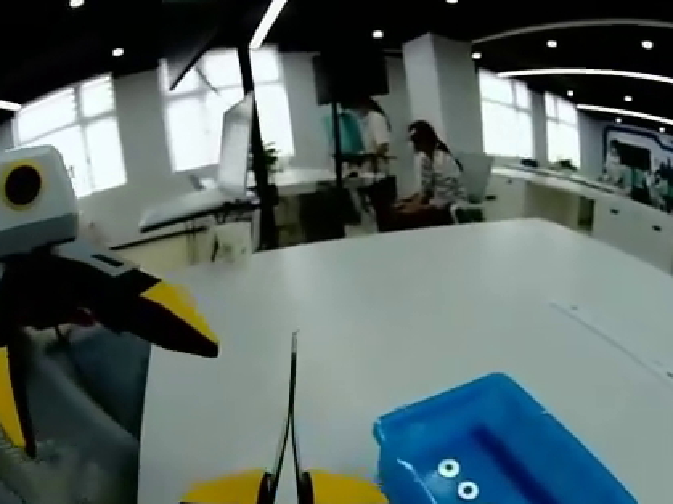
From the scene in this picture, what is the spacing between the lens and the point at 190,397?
0.946 feet

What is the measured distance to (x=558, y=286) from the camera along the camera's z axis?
1.693 ft

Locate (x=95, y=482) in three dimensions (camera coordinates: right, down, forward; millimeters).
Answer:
(-180, 171, 164)

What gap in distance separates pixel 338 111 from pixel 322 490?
1980 millimetres

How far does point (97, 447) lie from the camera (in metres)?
0.186

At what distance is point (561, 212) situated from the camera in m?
2.804

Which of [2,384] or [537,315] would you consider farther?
[537,315]

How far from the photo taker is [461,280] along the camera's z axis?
1.796ft

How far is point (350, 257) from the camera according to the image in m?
0.665

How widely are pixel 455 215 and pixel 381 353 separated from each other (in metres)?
1.834

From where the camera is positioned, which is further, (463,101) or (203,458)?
(463,101)

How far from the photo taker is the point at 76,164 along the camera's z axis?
3.346 metres

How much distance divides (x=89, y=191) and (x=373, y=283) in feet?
14.626

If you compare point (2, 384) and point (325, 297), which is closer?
point (2, 384)

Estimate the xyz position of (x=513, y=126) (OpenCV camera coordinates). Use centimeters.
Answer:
(311.0, -227.4, 506.1)

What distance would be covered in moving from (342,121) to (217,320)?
1.667 m

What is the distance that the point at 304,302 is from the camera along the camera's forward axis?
1.599ft
